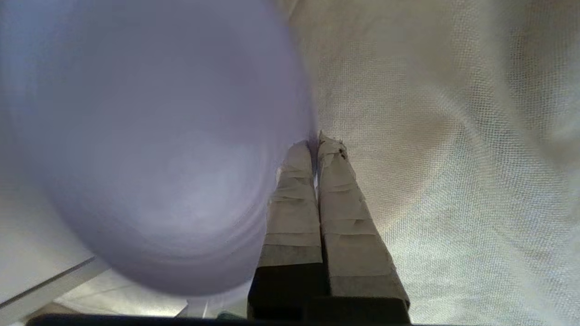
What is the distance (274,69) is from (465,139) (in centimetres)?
9.2

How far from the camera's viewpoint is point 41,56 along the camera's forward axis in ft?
0.566

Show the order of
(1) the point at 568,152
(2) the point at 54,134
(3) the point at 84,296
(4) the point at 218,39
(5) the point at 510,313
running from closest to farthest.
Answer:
(1) the point at 568,152
(5) the point at 510,313
(4) the point at 218,39
(2) the point at 54,134
(3) the point at 84,296

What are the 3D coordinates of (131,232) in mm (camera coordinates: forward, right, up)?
(197, -106, -47)

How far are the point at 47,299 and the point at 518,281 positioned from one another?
0.940 ft

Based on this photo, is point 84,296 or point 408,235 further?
point 84,296

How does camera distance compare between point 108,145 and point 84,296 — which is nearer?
point 108,145

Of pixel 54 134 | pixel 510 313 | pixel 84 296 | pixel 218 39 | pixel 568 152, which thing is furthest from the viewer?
pixel 84 296

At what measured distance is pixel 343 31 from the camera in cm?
12.0

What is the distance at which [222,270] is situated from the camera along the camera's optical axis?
7.10 inches

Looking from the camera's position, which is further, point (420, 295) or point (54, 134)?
point (54, 134)

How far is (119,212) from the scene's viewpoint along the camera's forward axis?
198mm

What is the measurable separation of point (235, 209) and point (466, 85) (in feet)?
0.447

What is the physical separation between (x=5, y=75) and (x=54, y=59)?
0.027m

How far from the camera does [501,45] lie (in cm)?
10.0

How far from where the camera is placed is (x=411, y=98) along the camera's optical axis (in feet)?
0.373

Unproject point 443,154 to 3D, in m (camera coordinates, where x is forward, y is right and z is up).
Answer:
(0.115, 0.060, 0.003)

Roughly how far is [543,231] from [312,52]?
11.4 cm

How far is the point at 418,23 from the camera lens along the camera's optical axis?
10.5 centimetres

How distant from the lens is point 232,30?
0.153 metres

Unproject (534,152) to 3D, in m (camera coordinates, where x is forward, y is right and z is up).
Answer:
(0.102, 0.085, 0.004)

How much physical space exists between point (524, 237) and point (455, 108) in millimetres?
56

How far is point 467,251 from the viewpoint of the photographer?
0.124 m
